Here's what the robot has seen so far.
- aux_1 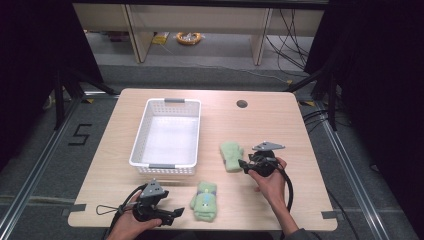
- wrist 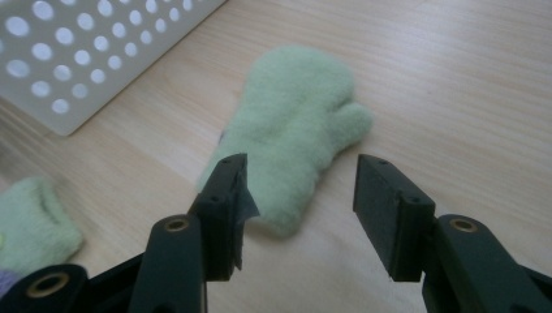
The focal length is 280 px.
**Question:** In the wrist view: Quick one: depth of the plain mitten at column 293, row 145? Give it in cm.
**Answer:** approx. 15.5 cm

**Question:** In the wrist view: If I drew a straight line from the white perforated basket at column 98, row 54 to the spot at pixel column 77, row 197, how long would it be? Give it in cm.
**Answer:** approx. 9.1 cm

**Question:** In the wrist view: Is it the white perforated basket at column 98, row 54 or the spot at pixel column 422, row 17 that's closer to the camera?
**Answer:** the white perforated basket at column 98, row 54

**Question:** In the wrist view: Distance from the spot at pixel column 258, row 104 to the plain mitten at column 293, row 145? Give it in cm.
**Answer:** approx. 3.4 cm

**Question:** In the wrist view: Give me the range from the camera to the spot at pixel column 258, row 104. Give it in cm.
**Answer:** approx. 16.8 cm

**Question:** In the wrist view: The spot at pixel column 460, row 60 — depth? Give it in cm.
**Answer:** approx. 20.0 cm

